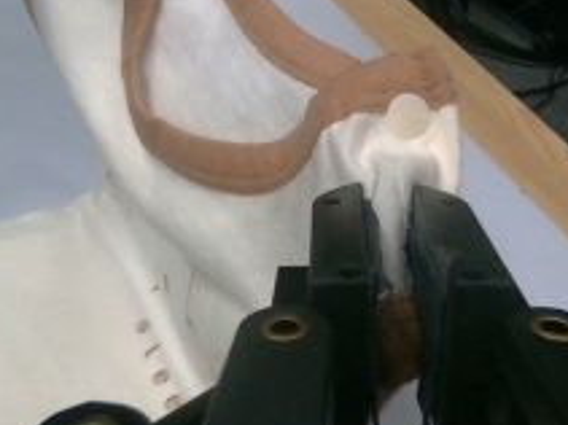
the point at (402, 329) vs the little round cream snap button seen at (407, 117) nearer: The point at (402, 329)
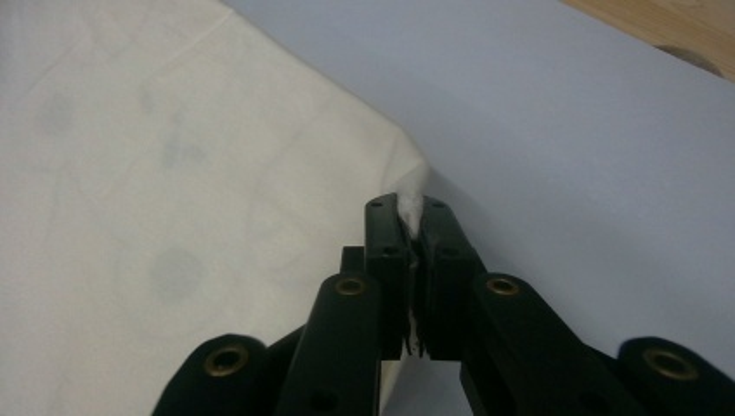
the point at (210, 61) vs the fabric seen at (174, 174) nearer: The fabric seen at (174, 174)
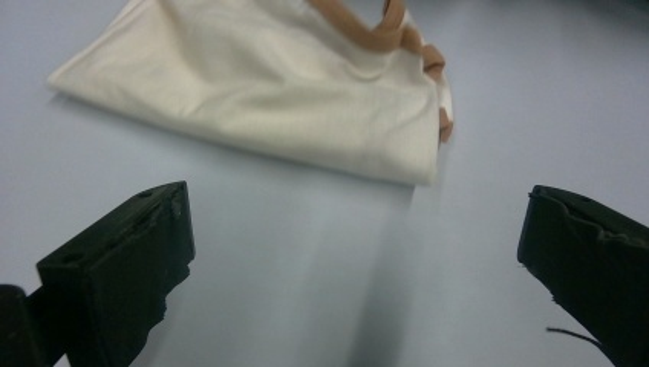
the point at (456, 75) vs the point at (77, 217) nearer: The point at (77, 217)
